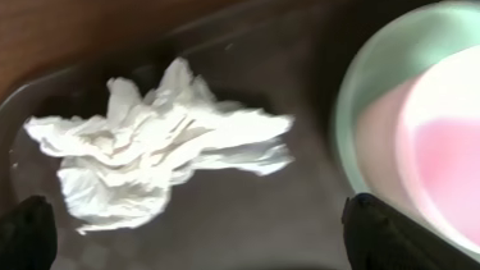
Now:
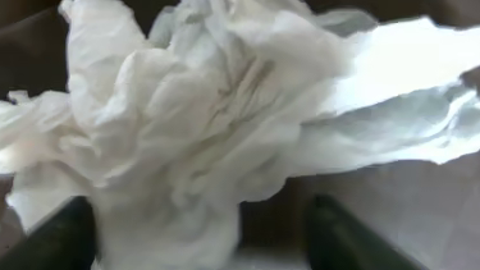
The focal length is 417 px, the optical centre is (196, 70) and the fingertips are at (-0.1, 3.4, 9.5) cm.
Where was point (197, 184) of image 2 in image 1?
[153, 171]
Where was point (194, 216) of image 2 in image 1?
[149, 186]
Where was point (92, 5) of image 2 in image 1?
[122, 83]
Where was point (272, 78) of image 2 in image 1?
[192, 126]
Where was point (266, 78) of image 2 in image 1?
[190, 126]
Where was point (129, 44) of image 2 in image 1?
[135, 102]
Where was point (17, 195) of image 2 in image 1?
[63, 171]
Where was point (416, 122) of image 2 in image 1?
[253, 154]
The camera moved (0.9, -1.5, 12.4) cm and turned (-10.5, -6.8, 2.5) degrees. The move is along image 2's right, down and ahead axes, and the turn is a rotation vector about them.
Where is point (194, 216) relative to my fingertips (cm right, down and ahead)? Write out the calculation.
Same point in image 1: (149, 186)
Lens distortion: small
With the camera's turn undone = (149, 186) rotated by (10.5, 6.8, -2.5) degrees = (203, 107)
Parallax in y = 107 − 216 = -109 px
Pixels from centre = 107 − 70 = 37 px
Depth = (focal length × move down − pixels from centre × move ahead) / parallax = (417 × (-1.5) − 37 × 12.4) / (-109) = (-625.5 − 458.8) / (-109) = -1084.3 / (-109) = 9.9 cm
Right of the camera = (x − centre x) × depth / focal length = (194 − 196) × 9.9 / 417 = 0.0 cm
Down from the camera = (y − centre y) × depth / focal length = (216 − 70) × 9.9 / 417 = 3.5 cm
From the fingertips = (right, down, depth) − fingertips = (0.0, 3.5, 9.9) − (-0.1, 3.4, 9.5) = (0.1, 0.1, 0.4) cm
Would closing now pinch that exact spot? yes
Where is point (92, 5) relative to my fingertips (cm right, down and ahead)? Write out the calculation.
Same point in image 1: (122, 83)
Lens distortion: small
With the camera's turn undone = (122, 83) rotated by (10.5, 6.8, -2.5) degrees = (171, 9)
Parallax in x = 171 − 92 = 79 px
Pixels from centre = 171 − 196 = -25 px
Depth = (focal length × move right − pixels from centre × move ahead) / parallax = (417 × 0.9 − (-25) × 12.4) / 79 = (375.3 − (-310)) / 79 = 685.3 / 79 = 8.7 cm
Right of the camera = (x − centre x) × depth / focal length = (92 − 196) × 8.7 / 417 = -2.2 cm
Down from the camera = (y − centre y) × depth / focal length = (5 − 70) × 8.7 / 417 = -1.4 cm
From the fingertips = (right, down, depth) − fingertips = (-2.2, -1.4, 8.7) − (-0.1, 3.4, 9.5) = (-2.1, -4.8, -0.8) cm
Would closing now pinch that exact spot? no
